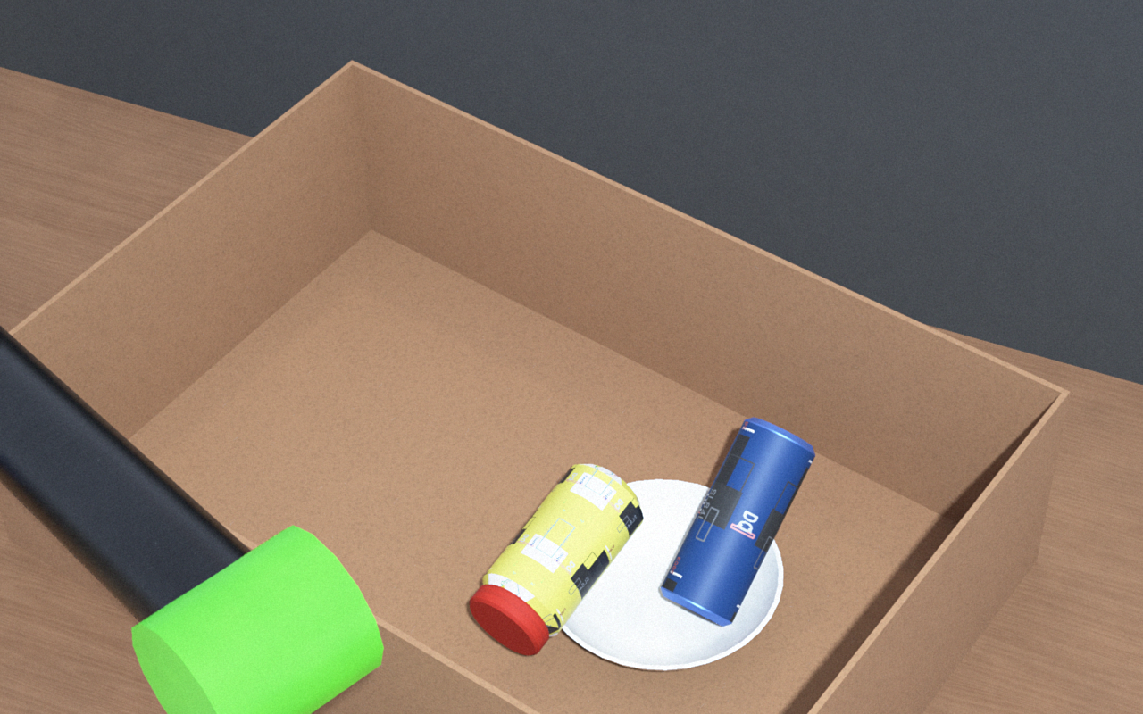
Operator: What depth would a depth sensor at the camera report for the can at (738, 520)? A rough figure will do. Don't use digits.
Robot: One hundred forty-eight centimetres.
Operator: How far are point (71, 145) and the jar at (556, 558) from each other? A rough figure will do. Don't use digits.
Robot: Sixty-eight centimetres.
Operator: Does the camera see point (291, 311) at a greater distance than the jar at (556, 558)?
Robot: Yep.
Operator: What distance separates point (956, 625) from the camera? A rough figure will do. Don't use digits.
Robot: One hundred forty-five centimetres.
